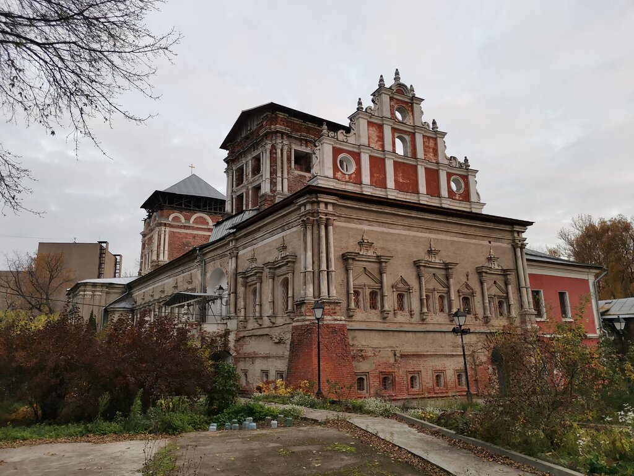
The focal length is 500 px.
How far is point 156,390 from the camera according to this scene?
12094 millimetres

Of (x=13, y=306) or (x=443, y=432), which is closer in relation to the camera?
(x=443, y=432)

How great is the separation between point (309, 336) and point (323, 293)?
1.77m

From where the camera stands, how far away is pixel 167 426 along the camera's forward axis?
11.0 metres

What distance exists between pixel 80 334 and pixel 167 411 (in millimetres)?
3384

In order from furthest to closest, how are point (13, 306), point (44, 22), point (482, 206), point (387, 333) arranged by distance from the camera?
point (13, 306)
point (482, 206)
point (387, 333)
point (44, 22)

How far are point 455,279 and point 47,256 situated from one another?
49.6 meters

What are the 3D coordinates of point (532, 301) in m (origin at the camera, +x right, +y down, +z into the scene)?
(10.93, 3.22, 25.16)

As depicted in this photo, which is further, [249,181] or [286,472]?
[249,181]

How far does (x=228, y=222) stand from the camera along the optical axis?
30891 mm

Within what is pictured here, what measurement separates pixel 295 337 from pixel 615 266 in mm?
33179

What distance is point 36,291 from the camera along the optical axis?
180 feet

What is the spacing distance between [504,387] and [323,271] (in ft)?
32.3

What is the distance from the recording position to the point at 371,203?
830 inches

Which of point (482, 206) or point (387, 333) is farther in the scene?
point (482, 206)

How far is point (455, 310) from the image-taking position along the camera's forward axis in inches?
880

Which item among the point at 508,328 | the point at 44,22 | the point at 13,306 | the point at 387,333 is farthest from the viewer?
the point at 13,306

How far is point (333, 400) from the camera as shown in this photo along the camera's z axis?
51.1ft

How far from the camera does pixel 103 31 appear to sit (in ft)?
24.5

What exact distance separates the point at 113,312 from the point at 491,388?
37557 mm

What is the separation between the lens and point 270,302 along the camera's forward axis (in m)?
21.6

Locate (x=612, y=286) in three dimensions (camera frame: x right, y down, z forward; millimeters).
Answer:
(23703, 3905, 39781)

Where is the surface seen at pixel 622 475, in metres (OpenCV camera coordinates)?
(4.39, 3.41, 7.11)
